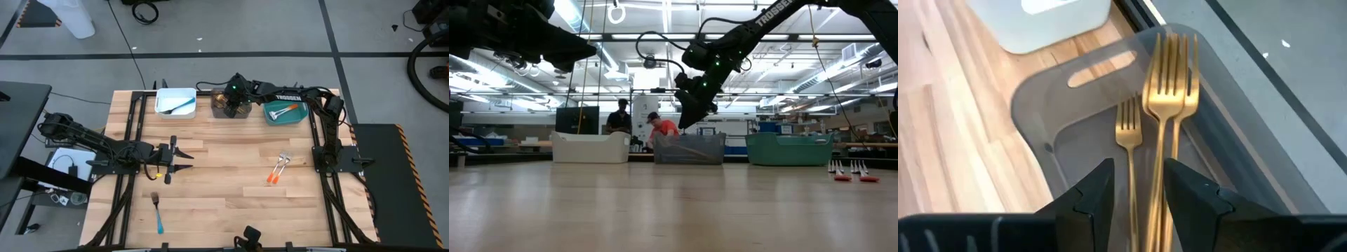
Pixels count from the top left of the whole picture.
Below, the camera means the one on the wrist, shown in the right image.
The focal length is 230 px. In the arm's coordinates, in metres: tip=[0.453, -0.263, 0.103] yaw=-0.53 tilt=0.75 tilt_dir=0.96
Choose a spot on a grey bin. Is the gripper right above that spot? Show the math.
Grey bin: pixel (1054, 105)
Going straight down, the gripper lands at: (1125, 189)
Offset right in the picture ≈ -0.070 m
Offset up in the picture ≈ 0.080 m
Picture right, in the arm's axes = (cos(yaw), sin(yaw)) = (cos(-0.53), sin(-0.53)) = (0.863, -0.506)
Picture up, in the arm's axes = (-sin(yaw), cos(yaw)) = (0.506, 0.863)
Move = offset right · picture right + offset up · picture up = -0.070 · (0.863, -0.506) + 0.080 · (0.506, 0.863) = (-0.020, 0.104) m
Target = tip + move = (0.453, -0.263) + (-0.020, 0.104) = (0.433, -0.159) m
Length of the move = √((-0.020)² + 0.104²) = 0.106 m
Lined up (within 0.02 m)? 0.106 ≥ 0.02, so no
